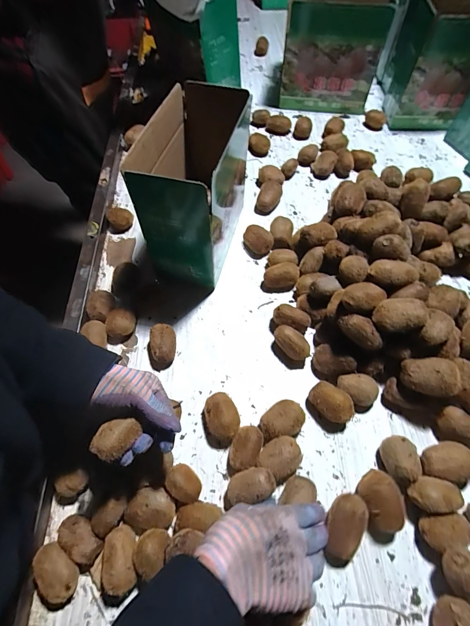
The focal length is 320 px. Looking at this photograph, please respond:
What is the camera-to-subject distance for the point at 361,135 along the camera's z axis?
33.98 inches

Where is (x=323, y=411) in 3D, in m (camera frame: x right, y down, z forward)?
(0.131, 0.146, 0.468)

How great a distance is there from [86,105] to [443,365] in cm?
92.6

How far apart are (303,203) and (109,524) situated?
0.695 m

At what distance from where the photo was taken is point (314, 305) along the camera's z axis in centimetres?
54.8

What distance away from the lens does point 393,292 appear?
472 millimetres

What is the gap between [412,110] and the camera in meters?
0.832

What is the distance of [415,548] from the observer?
405mm

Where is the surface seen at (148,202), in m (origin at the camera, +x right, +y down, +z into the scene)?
(-0.125, -0.161, 0.459)

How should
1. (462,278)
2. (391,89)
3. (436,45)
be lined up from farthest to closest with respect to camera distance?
(391,89) > (436,45) > (462,278)

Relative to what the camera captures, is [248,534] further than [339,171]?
No

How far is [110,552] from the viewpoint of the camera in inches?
14.99

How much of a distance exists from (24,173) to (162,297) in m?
1.930

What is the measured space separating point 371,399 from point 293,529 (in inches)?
8.55

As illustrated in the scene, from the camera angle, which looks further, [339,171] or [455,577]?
[339,171]

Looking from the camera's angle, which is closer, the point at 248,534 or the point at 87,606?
the point at 248,534

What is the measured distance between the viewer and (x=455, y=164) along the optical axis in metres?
0.794

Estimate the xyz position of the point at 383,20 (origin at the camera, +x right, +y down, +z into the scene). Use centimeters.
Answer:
(32.6, -64.2, 69.4)

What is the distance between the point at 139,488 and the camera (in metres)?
0.424

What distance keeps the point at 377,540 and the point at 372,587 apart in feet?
0.165

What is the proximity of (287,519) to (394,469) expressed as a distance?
6.92 inches

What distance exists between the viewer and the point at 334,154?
0.748 m

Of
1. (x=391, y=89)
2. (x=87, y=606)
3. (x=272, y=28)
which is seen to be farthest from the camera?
(x=272, y=28)
